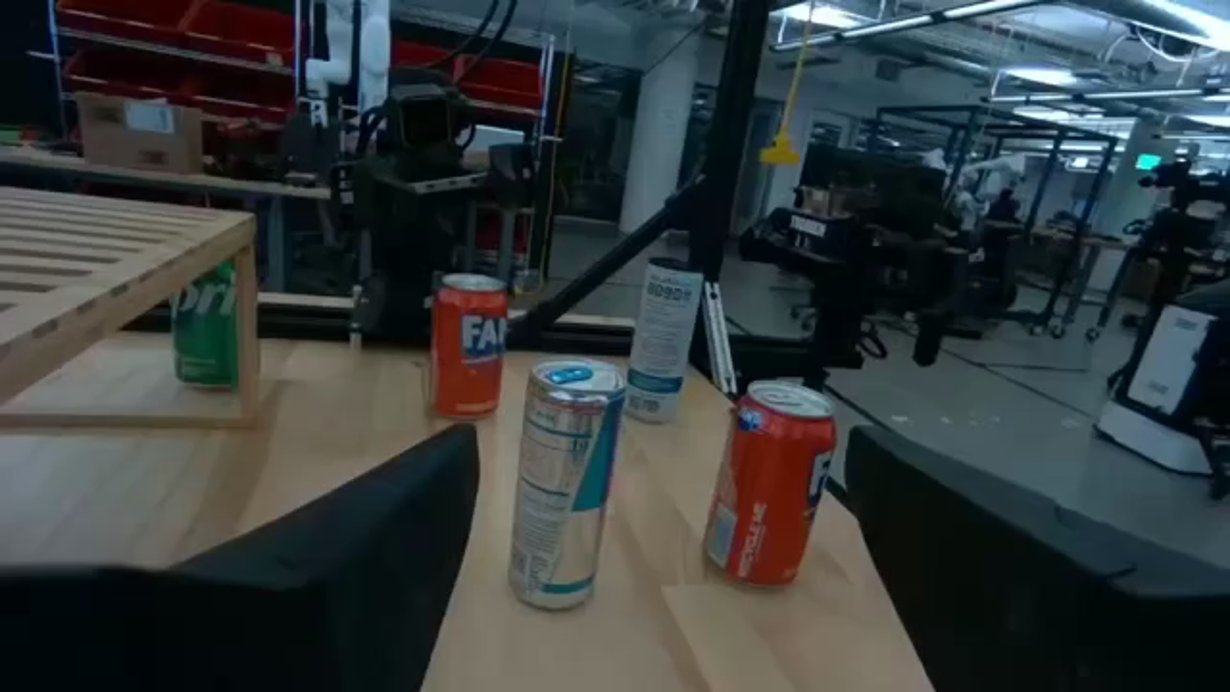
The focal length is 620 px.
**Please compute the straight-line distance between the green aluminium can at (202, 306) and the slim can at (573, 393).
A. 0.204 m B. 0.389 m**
B

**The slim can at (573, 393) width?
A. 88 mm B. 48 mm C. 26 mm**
B

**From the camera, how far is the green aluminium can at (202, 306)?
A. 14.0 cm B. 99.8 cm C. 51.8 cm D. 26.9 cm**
C

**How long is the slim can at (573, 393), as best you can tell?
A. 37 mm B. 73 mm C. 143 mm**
C

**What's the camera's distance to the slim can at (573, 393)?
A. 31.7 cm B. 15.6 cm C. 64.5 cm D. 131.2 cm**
A

